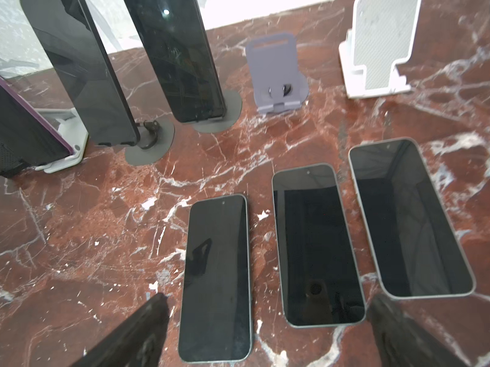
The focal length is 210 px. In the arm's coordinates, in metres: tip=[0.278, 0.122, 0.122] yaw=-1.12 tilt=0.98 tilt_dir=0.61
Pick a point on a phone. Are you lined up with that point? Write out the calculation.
Phone: pixel (319, 274)
Going straight down, the gripper lands at: (292, 304)
Offset right in the image ≈ 0.028 m
Offset up in the image ≈ 0.023 m
Image right, in the arm's axes = (cos(yaw), sin(yaw)) = (cos(-1.12), sin(-1.12)) = (0.436, -0.900)
Image up, in the arm's axes = (-sin(yaw), cos(yaw)) = (0.900, 0.436)
Move = offset right · image right + offset up · image up = 0.028 · (0.436, -0.900) + 0.023 · (0.900, 0.436) = (0.033, -0.015) m
New position = tip + move = (0.278, 0.122) + (0.033, -0.015) = (0.311, 0.107) m
Distance to move = √(0.033² + (-0.015)²) = 0.036 m
Lined up (within 0.02 m)? 0.036 ≥ 0.02, so no
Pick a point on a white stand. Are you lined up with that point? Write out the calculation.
White stand: pixel (376, 47)
Going straight down, the gripper lands at: (292, 304)
Offset right in the image ≈ 0.119 m
Offset up in the image ≈ 0.242 m
Image right, in the arm's axes = (cos(yaw), sin(yaw)) = (cos(-1.12), sin(-1.12)) = (0.436, -0.900)
Image up, in the arm's axes = (-sin(yaw), cos(yaw)) = (0.900, 0.436)
Move = offset right · image right + offset up · image up = 0.119 · (0.436, -0.900) + 0.242 · (0.900, 0.436) = (0.270, -0.002) m
New position = tip + move = (0.278, 0.122) + (0.270, -0.002) = (0.548, 0.120) m
Distance to move = √(0.270² + (-0.002)²) = 0.270 m
Lined up (within 0.02 m)? 0.270 ≥ 0.02, so no
